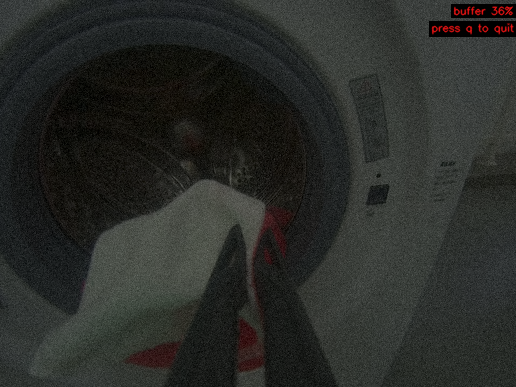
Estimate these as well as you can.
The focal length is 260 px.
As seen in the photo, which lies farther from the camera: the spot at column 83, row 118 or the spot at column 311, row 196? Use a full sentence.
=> Looking at the spot at column 83, row 118 and the spot at column 311, row 196, the one further back is the spot at column 83, row 118.
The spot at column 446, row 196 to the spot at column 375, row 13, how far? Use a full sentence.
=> Going straight from the spot at column 446, row 196 to the spot at column 375, row 13 covers 0.200m.
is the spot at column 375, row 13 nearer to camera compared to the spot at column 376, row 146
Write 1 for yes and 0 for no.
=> 1
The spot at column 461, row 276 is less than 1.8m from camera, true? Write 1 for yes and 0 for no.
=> 1
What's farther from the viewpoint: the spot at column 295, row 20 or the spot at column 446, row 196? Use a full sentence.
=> Seen from the camera, of the spot at column 295, row 20 and the spot at column 446, row 196 the further one is the spot at column 446, row 196.
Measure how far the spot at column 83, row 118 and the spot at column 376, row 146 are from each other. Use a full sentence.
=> The real-world distance between the spot at column 83, row 118 and the spot at column 376, row 146 is approximately 0.539m.
